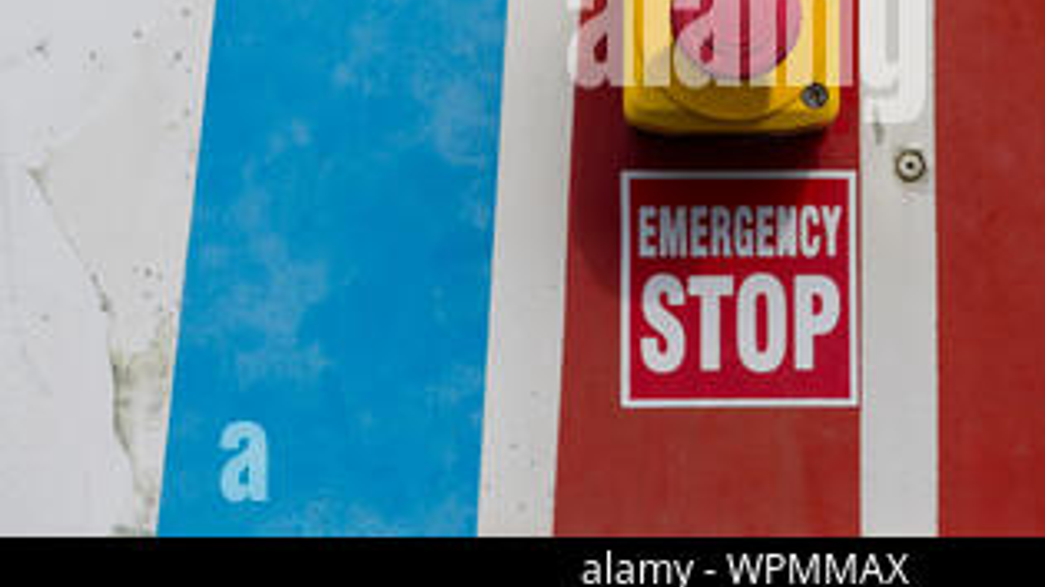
1. Report the point-to-point distance between the text emergency stop at pixel [738, 290] and the red emergency stop button at pixel [738, 14]. Roughly is fine. Reply in plain English.
Measured in 3D, the distance from the text emergency stop at pixel [738, 290] to the red emergency stop button at pixel [738, 14] is 11 cm.
2. How far away from the viewer does the yellow plastic housing sit? Roughly is fine. Reply in plain English.
The depth at the yellow plastic housing is 62 cm.
